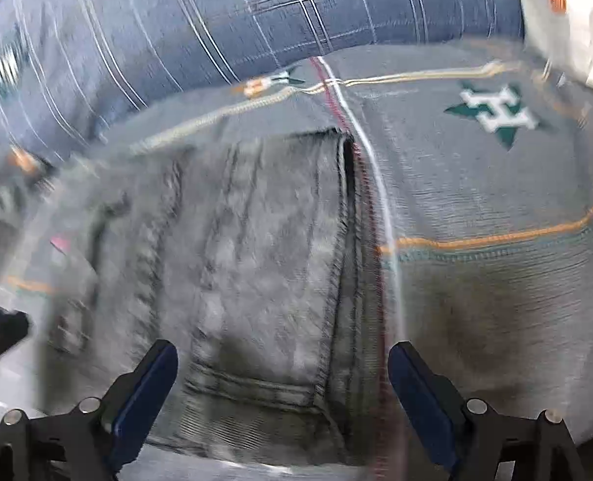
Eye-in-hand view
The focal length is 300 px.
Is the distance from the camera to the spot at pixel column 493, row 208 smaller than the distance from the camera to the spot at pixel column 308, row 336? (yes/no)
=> no
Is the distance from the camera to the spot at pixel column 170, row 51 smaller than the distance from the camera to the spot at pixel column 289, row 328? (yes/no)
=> no
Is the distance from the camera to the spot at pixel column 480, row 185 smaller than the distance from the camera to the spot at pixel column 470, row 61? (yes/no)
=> yes
